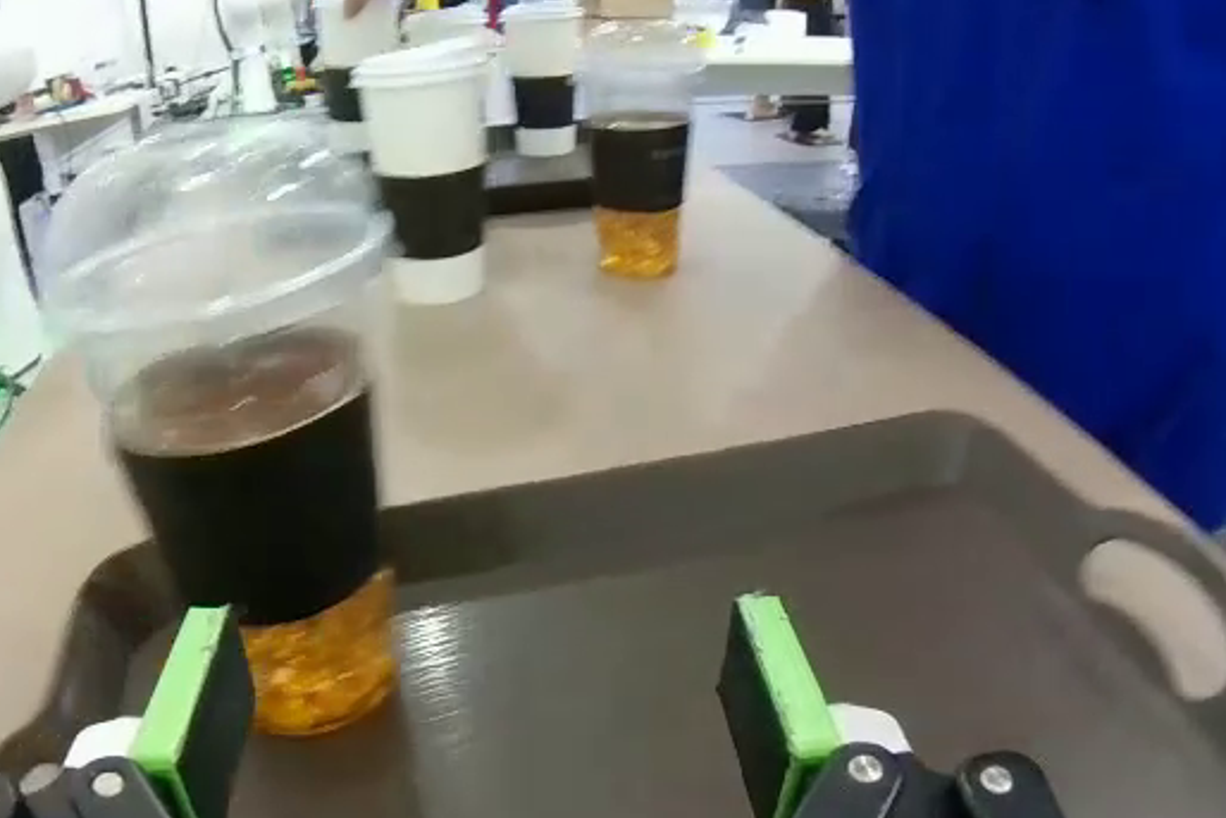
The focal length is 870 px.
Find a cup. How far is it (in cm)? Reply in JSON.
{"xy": [425, 91], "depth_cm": 51.1}
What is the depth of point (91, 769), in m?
0.090
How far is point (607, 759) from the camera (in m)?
0.244
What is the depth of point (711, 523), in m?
0.341
